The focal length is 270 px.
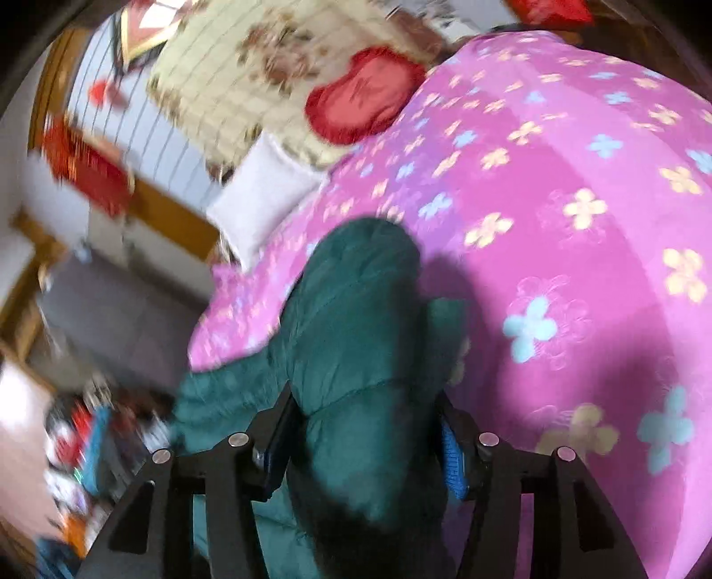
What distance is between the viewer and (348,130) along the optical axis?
30.28 inches

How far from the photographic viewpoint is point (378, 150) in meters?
0.530

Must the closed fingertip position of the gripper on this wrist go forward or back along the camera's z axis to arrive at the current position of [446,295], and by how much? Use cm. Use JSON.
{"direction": "forward", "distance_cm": 8.0}

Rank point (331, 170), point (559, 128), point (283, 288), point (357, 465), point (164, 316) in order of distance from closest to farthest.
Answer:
1. point (357, 465)
2. point (559, 128)
3. point (283, 288)
4. point (331, 170)
5. point (164, 316)

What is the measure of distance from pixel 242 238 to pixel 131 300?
3.218 feet

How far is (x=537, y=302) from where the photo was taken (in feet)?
0.485

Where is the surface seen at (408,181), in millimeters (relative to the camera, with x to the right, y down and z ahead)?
(72, -191, 352)

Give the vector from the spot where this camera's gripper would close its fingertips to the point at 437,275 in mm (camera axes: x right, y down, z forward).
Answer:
(67, -72, 98)

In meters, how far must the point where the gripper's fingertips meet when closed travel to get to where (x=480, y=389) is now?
0.078

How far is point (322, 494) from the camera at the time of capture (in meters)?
0.080

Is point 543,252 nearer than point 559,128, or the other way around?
point 543,252

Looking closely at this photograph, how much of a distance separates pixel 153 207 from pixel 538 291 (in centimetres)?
170.9

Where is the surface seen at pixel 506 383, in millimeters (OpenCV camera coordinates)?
(87, 39, 142)

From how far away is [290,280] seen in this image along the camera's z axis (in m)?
0.495

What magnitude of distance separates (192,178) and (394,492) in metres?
1.492

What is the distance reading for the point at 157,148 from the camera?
35.42 inches

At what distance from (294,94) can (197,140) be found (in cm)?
41.5

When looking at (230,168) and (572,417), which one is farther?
(230,168)

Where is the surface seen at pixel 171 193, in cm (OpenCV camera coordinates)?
(-98.8, -64.8, 110.1)

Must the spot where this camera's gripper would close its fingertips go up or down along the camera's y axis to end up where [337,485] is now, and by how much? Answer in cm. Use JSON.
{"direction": "down", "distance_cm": 1.9}

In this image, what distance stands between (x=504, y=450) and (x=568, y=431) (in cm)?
7.5

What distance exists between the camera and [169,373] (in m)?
1.213

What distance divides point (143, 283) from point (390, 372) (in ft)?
5.877

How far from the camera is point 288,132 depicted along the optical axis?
820 mm

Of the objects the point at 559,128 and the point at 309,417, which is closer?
the point at 309,417

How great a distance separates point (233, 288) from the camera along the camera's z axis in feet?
3.017

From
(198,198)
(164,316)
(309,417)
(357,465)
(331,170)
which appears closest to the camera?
(357,465)
